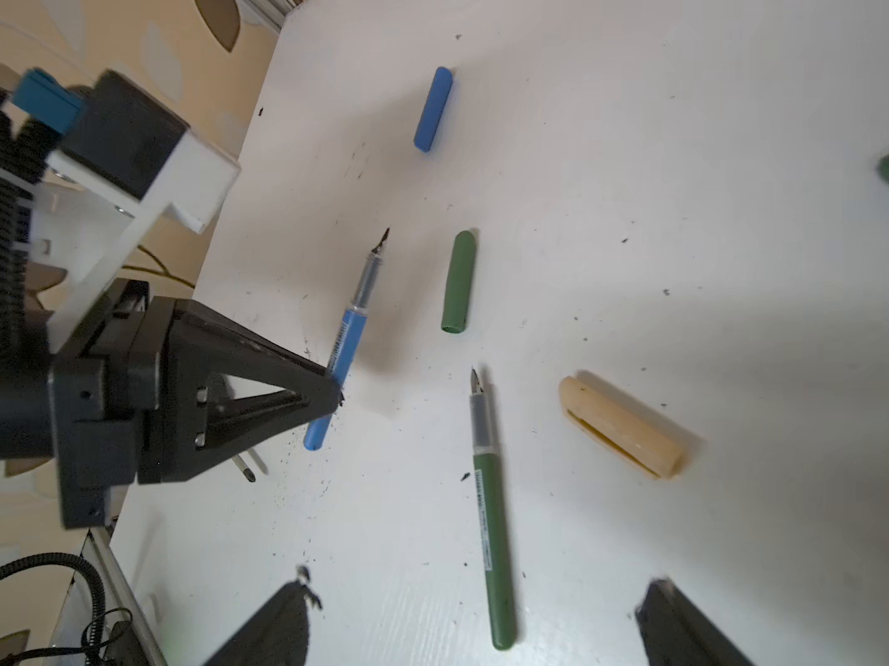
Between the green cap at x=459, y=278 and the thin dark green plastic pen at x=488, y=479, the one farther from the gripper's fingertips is the green cap.
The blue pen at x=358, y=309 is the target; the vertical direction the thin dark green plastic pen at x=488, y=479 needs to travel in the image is up.
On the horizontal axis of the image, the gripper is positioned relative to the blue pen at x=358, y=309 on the right.
